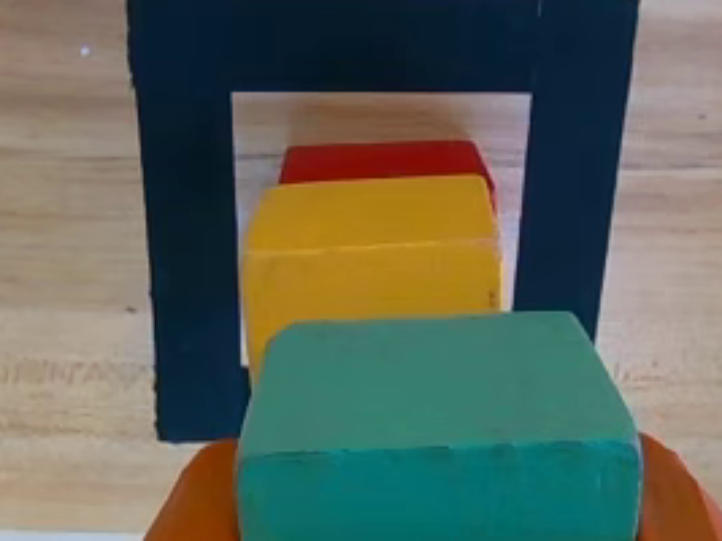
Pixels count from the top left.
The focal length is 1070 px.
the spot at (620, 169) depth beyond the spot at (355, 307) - 7.2 centimeters
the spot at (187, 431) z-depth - 25.3 centimeters
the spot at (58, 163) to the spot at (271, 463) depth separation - 12.5 centimeters
